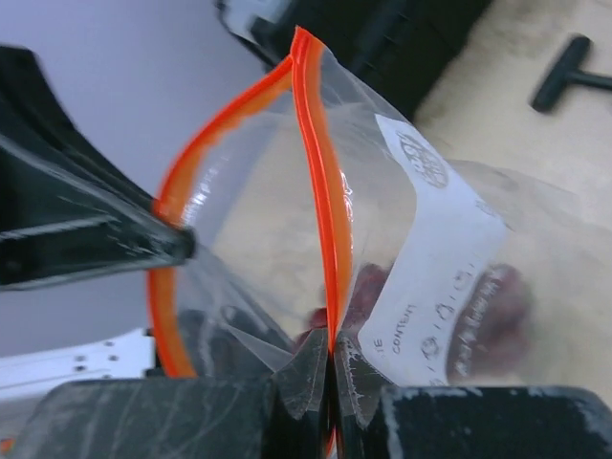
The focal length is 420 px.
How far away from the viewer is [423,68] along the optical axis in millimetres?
453

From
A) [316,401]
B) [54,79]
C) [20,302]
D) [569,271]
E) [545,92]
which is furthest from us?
[20,302]

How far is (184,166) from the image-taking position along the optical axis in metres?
0.179

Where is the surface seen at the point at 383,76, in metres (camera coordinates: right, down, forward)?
(0.079, -0.154, 0.415)

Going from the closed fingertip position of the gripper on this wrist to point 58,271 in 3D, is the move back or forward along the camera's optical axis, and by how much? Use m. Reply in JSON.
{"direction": "forward", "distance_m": 0.043}

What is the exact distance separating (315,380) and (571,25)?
462 millimetres

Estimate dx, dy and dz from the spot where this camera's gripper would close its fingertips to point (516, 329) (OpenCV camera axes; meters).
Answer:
(0.156, 0.040, 0.166)

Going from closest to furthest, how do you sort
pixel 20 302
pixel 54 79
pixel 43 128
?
pixel 43 128 → pixel 54 79 → pixel 20 302

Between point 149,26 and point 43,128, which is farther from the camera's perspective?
point 149,26

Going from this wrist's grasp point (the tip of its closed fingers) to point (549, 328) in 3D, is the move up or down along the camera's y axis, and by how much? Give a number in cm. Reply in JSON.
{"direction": "down", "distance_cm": 4.1}

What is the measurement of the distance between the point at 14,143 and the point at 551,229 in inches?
14.41

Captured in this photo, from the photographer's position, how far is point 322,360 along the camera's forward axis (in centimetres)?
10.7

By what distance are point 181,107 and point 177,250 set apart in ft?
1.702

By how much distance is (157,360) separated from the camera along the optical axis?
0.427 m

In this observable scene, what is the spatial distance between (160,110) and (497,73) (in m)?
0.466

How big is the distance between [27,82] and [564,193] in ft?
1.254

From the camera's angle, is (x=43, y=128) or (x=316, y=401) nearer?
(x=316, y=401)

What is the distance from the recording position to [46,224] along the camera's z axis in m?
0.185

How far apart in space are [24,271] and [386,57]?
0.353 metres

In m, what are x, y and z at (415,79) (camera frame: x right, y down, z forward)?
(0.123, -0.167, 0.457)

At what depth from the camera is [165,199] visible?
0.612 ft

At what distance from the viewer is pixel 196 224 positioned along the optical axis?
0.187m

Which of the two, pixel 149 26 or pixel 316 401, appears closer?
pixel 316 401

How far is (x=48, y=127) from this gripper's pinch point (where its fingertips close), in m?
0.149

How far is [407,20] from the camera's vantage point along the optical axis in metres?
0.399

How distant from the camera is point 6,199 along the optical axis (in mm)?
184

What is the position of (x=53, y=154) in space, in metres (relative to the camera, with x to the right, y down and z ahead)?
(-0.103, -0.031, 0.177)
